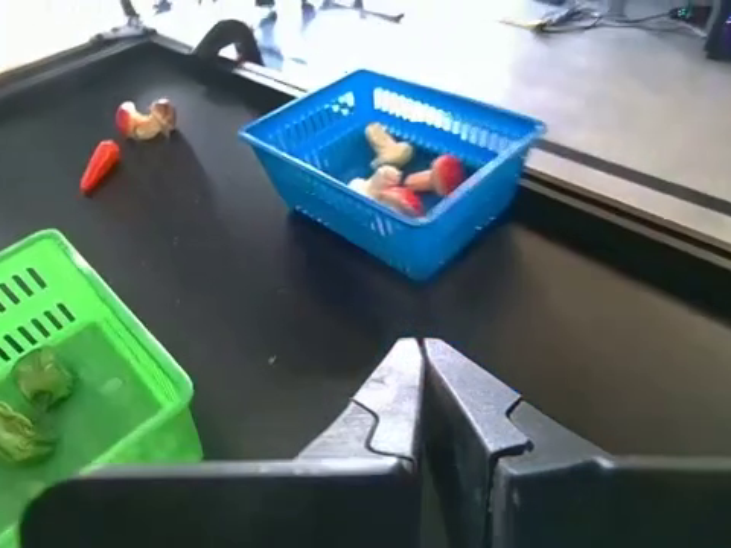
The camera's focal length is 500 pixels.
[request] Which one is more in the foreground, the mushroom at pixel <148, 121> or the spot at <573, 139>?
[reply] Pretty sure it's the mushroom at pixel <148, 121>.
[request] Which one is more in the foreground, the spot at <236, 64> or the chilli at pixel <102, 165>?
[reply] Pretty sure it's the chilli at pixel <102, 165>.
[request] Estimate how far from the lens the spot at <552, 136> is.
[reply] 192.1 centimetres from the camera.
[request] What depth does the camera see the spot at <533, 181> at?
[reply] Roughly 30.9 centimetres.
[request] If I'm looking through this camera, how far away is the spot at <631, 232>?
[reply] Depth: 26.7 centimetres.
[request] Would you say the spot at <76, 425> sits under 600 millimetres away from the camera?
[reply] yes
